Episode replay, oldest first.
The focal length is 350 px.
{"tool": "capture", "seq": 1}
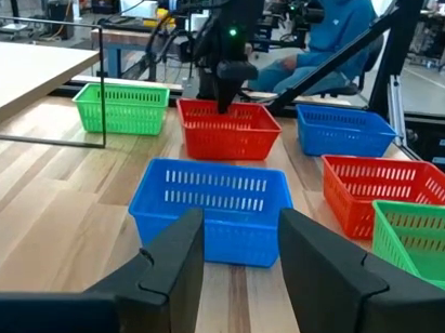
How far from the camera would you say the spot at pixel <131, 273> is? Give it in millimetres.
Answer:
Its depth is about 64 mm.
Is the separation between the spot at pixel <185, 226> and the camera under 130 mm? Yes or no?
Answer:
yes
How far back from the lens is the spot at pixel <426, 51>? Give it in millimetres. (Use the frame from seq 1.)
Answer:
Around 3724 mm.
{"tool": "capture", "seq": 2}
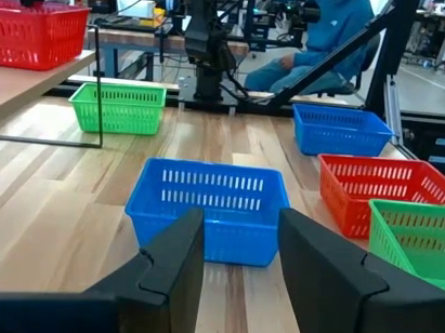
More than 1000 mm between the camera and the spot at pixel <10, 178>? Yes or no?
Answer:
no
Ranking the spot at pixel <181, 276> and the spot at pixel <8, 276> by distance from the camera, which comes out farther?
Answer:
My answer is the spot at pixel <8, 276>.
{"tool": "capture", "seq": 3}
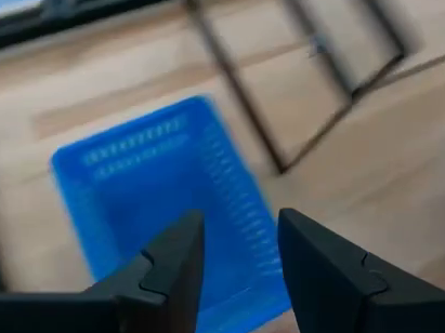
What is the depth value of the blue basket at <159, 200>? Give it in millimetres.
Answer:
It's about 279 mm away.
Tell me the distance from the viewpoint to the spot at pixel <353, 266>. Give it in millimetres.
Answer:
Roughly 69 mm from the viewpoint.
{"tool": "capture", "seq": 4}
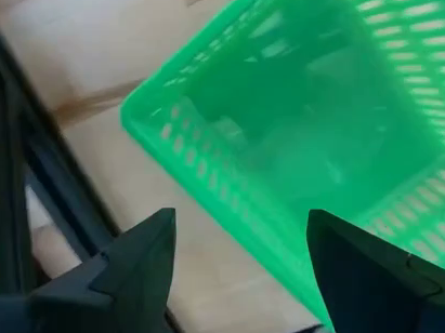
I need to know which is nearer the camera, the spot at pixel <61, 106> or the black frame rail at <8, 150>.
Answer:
The black frame rail at <8, 150> is nearer.
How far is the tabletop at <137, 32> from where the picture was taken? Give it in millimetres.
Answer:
Close to 162 mm.
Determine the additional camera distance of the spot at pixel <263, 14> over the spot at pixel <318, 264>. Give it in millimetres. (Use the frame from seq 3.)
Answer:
272 mm farther.
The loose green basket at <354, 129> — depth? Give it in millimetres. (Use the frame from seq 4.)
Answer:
Looks like 185 mm.
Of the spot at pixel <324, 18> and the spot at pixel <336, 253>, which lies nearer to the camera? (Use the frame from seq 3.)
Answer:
I'd say the spot at pixel <336, 253>.
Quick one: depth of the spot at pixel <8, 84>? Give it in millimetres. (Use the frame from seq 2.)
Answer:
That's 307 mm.
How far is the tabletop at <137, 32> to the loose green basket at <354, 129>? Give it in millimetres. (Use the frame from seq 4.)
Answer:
Estimated: 119 mm.
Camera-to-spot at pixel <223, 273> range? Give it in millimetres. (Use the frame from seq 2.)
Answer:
I'd say 335 mm.
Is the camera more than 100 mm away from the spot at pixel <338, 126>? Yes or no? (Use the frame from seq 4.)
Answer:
yes
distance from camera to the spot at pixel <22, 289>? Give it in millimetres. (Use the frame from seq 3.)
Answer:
Its depth is about 249 mm.
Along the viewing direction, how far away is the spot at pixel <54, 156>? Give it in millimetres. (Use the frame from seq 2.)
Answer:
I'd say 508 mm.
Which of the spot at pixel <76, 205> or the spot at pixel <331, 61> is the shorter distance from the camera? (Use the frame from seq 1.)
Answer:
The spot at pixel <76, 205> is the nearer one.
